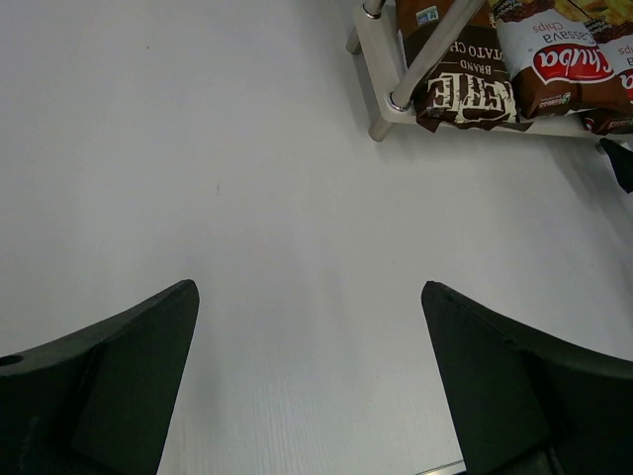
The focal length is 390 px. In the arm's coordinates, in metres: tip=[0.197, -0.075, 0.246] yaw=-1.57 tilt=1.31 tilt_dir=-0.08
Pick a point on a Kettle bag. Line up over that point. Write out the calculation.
Kettle bag: pixel (466, 79)
Going straight down, the gripper lands at: (237, 365)
Gap right in the picture ≈ 0.221 m
Gap up in the picture ≈ 0.321 m
Picture right, in the arm's axes = (cos(yaw), sin(yaw)) = (cos(-1.57), sin(-1.57)) = (0.001, -1.000)
Picture up, in the arm's axes = (-sin(yaw), cos(yaw)) = (1.000, 0.001)
Move = gap right * picture right + gap up * picture up = 0.221 * (0.001, -1.000) + 0.321 * (1.000, 0.001) = (0.321, -0.221) m
New position = tip + move = (0.197, -0.075) + (0.321, -0.221) = (0.518, -0.296) m
Distance to move = sqrt(0.321^2 + (-0.221)^2) = 0.390 m
Lined up before moving (within 0.02 m)? 0.390 >= 0.02, so no
